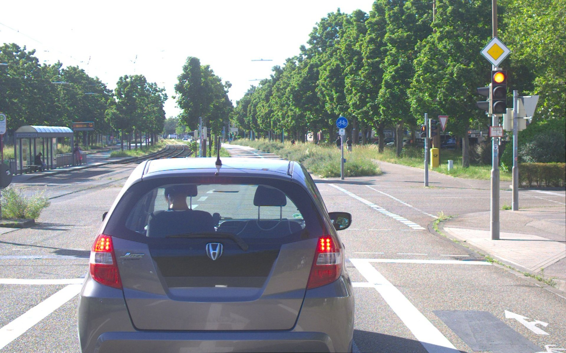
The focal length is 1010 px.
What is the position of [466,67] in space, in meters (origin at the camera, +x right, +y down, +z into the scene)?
(9.40, -5.32, 51.33)

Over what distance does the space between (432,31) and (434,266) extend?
52495 millimetres

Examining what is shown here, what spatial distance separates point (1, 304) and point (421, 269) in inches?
242

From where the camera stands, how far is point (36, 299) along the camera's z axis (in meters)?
10.9

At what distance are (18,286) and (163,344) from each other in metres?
6.76

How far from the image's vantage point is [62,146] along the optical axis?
2809 inches

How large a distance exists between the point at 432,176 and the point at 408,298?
40.8 m

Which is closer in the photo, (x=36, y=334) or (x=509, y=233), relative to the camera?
(x=36, y=334)

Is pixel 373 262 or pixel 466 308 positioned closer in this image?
pixel 466 308

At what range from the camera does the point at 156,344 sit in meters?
5.68

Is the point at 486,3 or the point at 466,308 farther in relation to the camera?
the point at 486,3

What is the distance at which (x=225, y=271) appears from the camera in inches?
226

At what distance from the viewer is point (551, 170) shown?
142ft

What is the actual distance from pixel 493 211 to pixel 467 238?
350 inches

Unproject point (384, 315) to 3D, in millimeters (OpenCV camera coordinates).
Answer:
(1029, 1414, 10078)

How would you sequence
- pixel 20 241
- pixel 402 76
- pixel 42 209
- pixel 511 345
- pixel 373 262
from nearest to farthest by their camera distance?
pixel 511 345, pixel 373 262, pixel 20 241, pixel 42 209, pixel 402 76

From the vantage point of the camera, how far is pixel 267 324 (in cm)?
565

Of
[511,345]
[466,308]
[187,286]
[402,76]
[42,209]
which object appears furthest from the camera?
[402,76]

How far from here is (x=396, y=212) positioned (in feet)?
90.9

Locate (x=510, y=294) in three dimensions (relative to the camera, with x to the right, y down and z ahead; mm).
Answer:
(2693, 1418, 11877)

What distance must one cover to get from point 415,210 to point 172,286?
23.5 meters

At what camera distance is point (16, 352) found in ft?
26.2

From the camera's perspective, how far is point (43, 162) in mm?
65666
